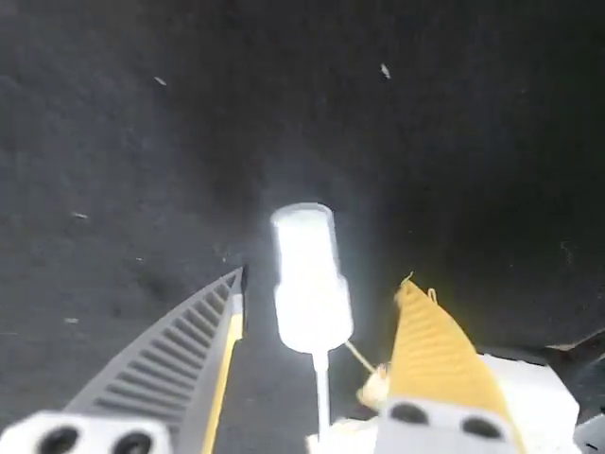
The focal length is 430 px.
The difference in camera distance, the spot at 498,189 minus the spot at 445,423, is 63 mm.
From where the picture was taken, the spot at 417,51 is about 120 mm away.
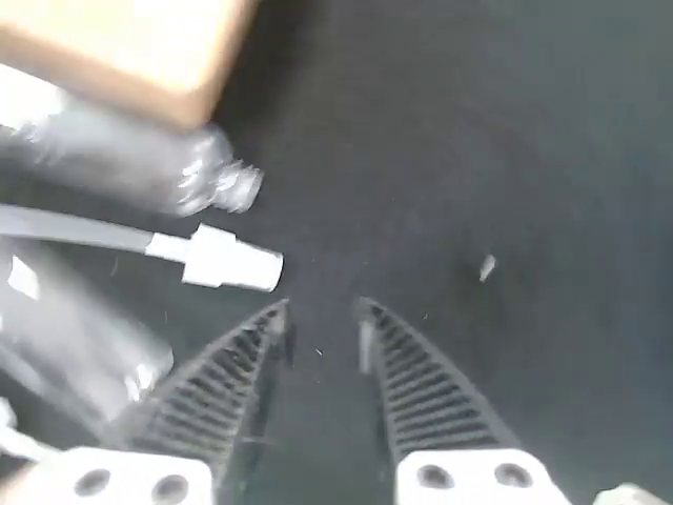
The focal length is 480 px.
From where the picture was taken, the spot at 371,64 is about 249 mm away.
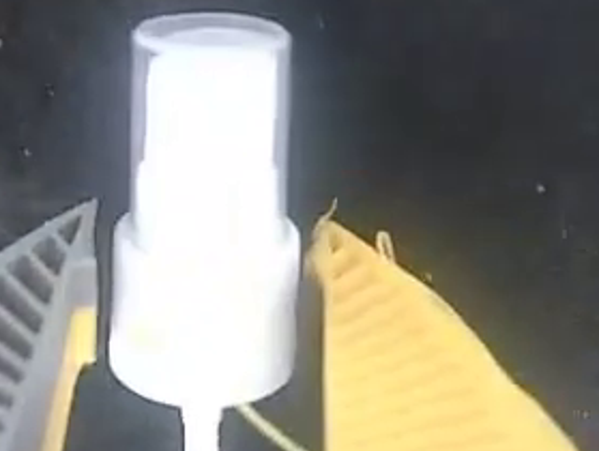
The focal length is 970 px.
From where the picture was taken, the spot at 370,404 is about 99 mm away.
